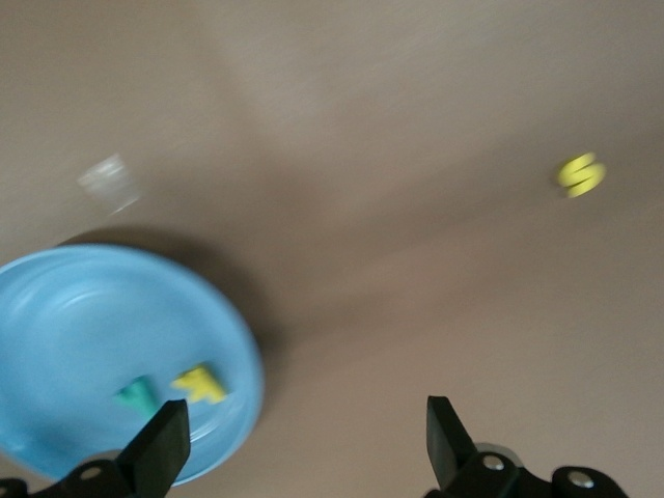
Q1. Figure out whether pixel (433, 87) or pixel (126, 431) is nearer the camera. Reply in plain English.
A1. Pixel (433, 87), I think.

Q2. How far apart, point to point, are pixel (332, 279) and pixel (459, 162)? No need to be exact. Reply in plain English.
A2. Around 11 cm.

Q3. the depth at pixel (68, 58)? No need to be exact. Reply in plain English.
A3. It's 23 cm away.

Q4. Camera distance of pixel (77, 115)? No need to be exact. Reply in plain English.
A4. Roughly 24 cm from the viewpoint.

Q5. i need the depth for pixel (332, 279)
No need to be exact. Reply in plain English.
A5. The depth is 28 cm.

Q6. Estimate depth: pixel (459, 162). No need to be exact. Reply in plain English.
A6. Roughly 26 cm.

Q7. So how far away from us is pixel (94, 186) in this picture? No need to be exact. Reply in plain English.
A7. That's 25 cm.

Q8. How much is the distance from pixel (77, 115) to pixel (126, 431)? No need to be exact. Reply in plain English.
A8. I get 23 cm.

